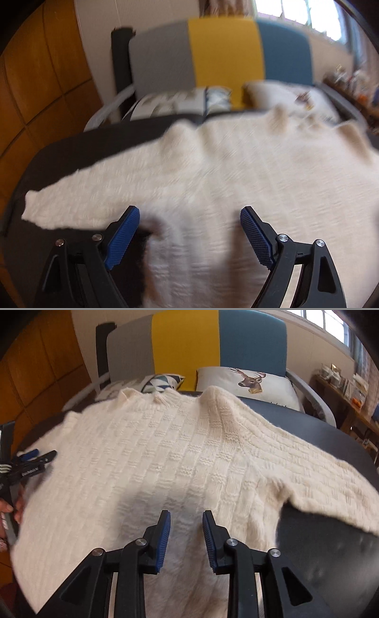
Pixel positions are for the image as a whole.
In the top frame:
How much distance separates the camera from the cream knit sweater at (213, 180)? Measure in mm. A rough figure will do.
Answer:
157 millimetres.
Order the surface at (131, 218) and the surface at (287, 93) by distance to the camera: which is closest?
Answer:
The surface at (131, 218).
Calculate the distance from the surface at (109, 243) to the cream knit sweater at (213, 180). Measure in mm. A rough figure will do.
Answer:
120 millimetres.
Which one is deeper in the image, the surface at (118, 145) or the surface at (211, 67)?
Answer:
The surface at (211, 67).
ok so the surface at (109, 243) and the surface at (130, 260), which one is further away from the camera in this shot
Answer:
The surface at (130, 260).
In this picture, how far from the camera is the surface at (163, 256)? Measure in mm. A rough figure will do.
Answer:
107 millimetres.
